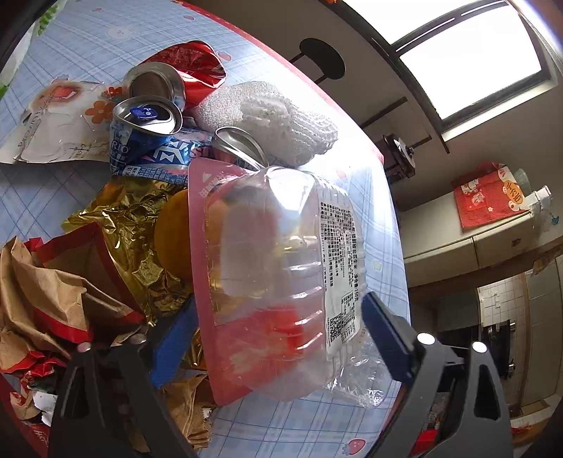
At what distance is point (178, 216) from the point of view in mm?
103

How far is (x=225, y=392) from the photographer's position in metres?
0.094

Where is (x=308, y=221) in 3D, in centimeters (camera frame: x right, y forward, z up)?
(1.3, 9.7, 0.6)

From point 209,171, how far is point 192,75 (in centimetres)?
13.8

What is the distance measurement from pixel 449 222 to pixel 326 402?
1531 mm

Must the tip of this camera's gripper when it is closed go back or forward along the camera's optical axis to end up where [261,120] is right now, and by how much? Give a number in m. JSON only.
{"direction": "forward", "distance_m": 0.034}

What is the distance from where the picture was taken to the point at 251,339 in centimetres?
9.5

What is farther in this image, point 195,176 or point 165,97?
point 165,97

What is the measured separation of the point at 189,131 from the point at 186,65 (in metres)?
0.086

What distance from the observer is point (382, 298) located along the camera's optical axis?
10.10 inches

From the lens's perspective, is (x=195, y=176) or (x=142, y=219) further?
(x=142, y=219)

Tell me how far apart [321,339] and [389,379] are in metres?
0.198

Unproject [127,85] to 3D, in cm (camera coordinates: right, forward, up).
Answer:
(-12.7, 11.3, 12.4)

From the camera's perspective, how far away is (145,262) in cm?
11.8

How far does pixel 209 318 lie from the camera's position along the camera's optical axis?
0.312 feet

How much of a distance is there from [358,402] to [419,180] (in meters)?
1.710

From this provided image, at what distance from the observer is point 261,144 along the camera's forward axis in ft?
0.558

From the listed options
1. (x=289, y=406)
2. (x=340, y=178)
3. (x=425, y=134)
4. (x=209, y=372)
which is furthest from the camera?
(x=425, y=134)

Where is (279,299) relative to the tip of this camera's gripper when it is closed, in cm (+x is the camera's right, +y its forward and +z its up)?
(-0.1, -4.0, 0.9)

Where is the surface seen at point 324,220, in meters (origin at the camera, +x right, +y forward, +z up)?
(0.022, 0.106, 0.007)

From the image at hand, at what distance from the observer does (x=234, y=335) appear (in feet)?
0.317

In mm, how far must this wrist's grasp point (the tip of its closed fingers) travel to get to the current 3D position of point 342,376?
147

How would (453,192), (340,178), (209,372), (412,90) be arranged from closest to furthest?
(209,372)
(340,178)
(412,90)
(453,192)

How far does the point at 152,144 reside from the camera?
115 mm

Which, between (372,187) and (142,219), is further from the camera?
(372,187)

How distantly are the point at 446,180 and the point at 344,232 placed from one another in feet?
5.917

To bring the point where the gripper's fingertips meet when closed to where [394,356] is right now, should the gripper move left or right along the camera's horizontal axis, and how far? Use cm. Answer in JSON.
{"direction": "right", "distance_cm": 4.5}
